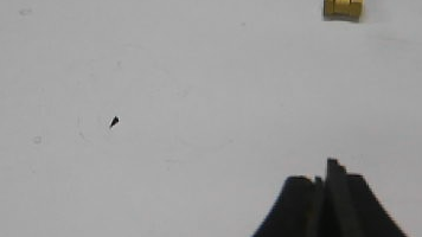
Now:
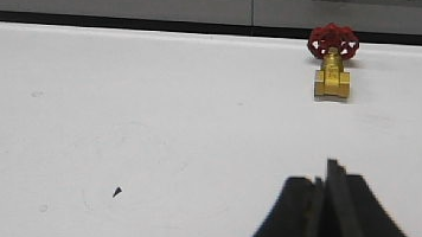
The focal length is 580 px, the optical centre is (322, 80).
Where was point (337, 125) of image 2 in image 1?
[347, 47]
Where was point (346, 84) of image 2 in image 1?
[358, 2]
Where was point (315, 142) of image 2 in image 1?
[324, 67]
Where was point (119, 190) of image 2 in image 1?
[116, 120]
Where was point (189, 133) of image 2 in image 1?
[188, 56]
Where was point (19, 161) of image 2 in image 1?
[9, 87]
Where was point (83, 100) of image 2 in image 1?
[74, 17]
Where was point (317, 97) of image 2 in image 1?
[326, 17]
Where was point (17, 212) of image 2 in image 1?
[10, 144]
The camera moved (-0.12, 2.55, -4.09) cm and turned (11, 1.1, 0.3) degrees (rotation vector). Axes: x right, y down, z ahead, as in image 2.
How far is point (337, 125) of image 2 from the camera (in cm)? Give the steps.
Same point in image 1: (347, 47)
Lens distortion: small
Without the rotation = (347, 47) rotated by (-11, -1.1, -0.3) degrees = (336, 159)
Disparity in y = 159 - 125 = 34 px
Pixels from centre = 159 - 80 = 79 px
Depth = (focal length × move down - pixels from centre × move ahead) / disparity = (580 × 2.55 - 79 × (-4.09)) / 34 = (1479 - (-323.11)) / 34 = 1802.11 / 34 = 53.0 cm
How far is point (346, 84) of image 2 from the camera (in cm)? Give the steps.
Same point in image 1: (358, 2)
Lens distortion: small
Without the rotation = (358, 2) rotated by (-11, -1.1, -0.3) degrees = (346, 114)
Disparity in y = 114 - 84 = 30 px
Pixels from centre = 114 - 80 = 34 px
Depth = (focal length × move down - pixels from centre × move ahead) / disparity = (580 × 2.55 - 34 × (-4.09)) / 30 = (1479 - (-139.06)) / 30 = 1618.06 / 30 = 53.9 cm
